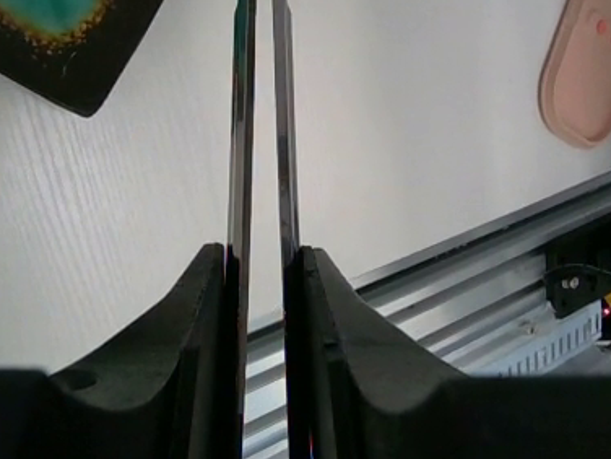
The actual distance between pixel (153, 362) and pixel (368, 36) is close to 34.5 cm.
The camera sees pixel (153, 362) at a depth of 8.1 cm.
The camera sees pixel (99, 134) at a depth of 31.5 cm.
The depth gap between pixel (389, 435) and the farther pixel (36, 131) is 25.0 cm.
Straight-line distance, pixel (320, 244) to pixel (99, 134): 15.8 cm.
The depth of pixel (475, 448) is 3.8 cm.
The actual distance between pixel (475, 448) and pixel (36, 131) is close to 30.1 cm.
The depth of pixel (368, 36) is 39.1 cm.
